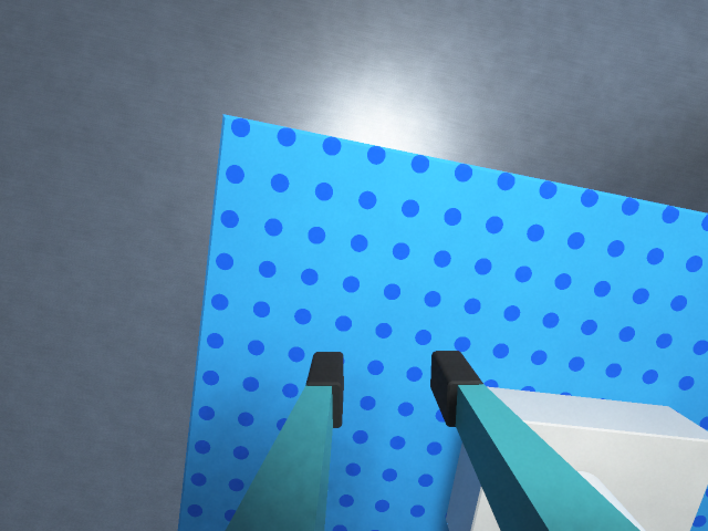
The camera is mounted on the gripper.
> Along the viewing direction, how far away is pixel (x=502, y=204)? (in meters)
I'd say 0.172 meters.
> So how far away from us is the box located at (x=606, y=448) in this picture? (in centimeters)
I'd estimate 16.6 centimeters.
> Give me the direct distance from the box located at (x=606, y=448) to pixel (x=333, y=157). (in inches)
Estimated: 8.0 inches.
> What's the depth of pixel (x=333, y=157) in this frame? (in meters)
Somewhere near 0.166 meters.
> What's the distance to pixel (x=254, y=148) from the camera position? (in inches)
Roughly 6.5 inches.
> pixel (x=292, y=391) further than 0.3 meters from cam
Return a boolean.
false
